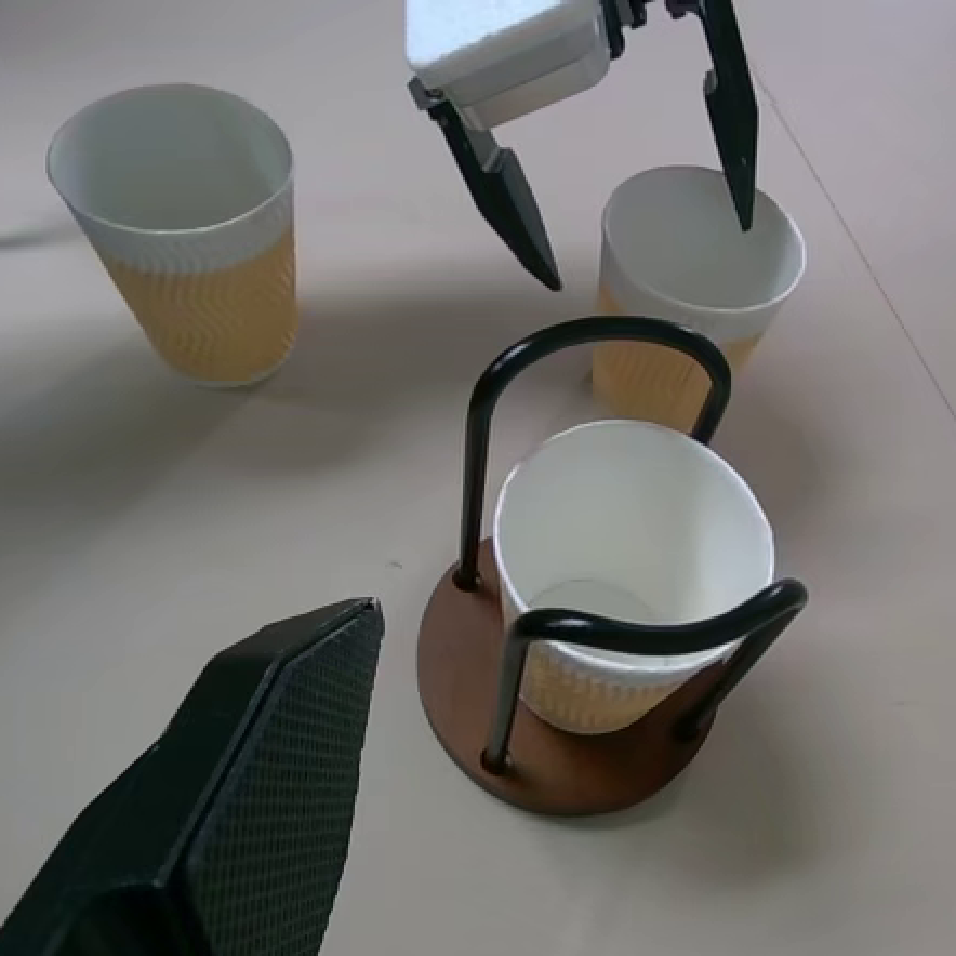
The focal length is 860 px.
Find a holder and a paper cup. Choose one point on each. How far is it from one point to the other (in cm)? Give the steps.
Holder: at (541, 768), depth ≈ 26.4 cm
Paper cup: at (171, 174), depth ≈ 29.6 cm
Difference in the image plane ≈ 23.8 cm
Depth difference = 29.6 − 26.4 = 3.2 cm
Distance = √(difference in the image plane² + depth difference²) = √(23.8² + 3.2²) = 24.0 cm
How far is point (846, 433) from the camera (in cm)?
36.5
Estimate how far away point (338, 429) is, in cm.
33.0
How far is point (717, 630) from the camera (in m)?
0.17
